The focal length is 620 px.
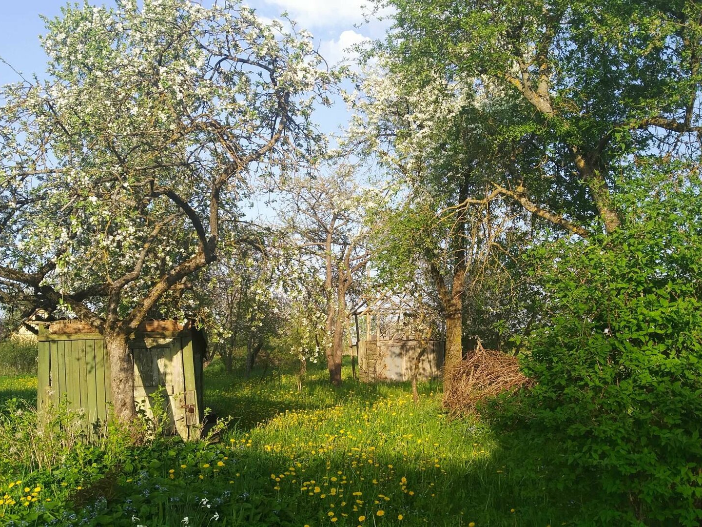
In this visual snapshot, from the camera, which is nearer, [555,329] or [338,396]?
[555,329]

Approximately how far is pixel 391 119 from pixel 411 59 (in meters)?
2.54

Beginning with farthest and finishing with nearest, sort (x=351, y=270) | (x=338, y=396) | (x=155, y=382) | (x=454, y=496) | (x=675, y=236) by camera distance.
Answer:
(x=351, y=270), (x=338, y=396), (x=155, y=382), (x=454, y=496), (x=675, y=236)

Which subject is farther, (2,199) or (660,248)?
(2,199)

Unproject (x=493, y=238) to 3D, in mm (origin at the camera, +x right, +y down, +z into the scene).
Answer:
(2976, -523, 12920)

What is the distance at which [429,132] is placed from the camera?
14835 mm

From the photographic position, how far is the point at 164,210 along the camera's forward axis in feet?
35.8

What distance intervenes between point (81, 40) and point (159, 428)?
5.76 metres

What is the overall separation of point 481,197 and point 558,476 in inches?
392

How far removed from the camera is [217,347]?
27192mm

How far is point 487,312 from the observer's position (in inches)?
761

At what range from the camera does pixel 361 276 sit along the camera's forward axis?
24466mm

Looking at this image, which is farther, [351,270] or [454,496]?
[351,270]

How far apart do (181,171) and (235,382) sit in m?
11.9

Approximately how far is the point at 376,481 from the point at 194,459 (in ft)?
7.09

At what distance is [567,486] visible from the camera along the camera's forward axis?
6326 millimetres

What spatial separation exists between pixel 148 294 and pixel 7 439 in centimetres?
275

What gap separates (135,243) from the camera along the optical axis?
940cm

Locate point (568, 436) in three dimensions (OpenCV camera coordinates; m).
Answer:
(1.94, 1.54, 5.50)

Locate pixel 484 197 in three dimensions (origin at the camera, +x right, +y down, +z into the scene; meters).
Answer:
(3.15, -1.56, 14.65)

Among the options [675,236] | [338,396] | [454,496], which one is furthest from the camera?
[338,396]

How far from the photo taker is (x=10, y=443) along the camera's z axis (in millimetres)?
7493

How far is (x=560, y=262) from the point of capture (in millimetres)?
6181
